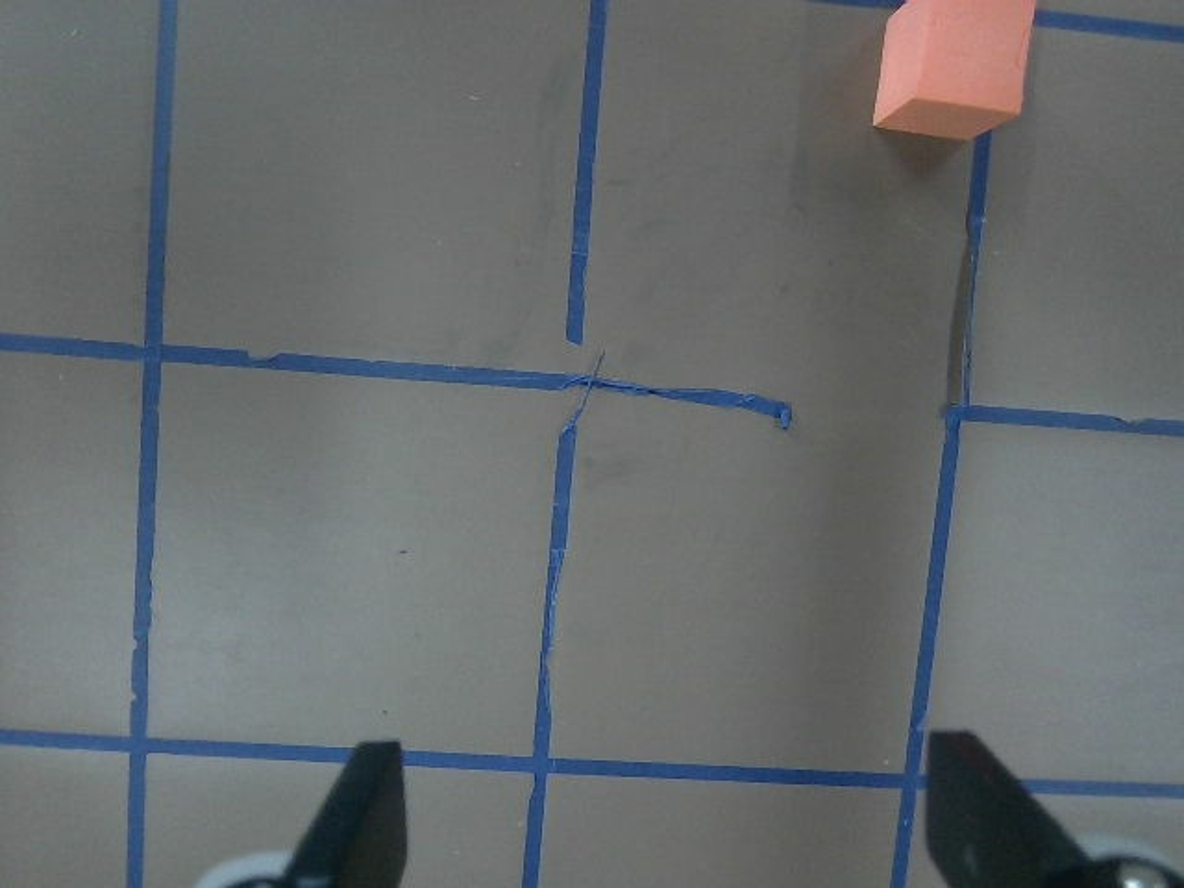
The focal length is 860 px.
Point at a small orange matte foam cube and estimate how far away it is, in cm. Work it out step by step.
Position in the image: (955, 54)
Edge pixels: (883, 55), (1024, 73)
Apparent size = √((1024 − 883)² + (73 − 55)²) = 142 px
Real size ≈ 7.9 cm
Depth = focal length × real size ÷ apparent size = 860 × 7.9 ÷ 142 = 47.8 cm
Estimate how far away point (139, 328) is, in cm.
49.8
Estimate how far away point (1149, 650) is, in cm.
54.9
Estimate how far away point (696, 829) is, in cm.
54.1
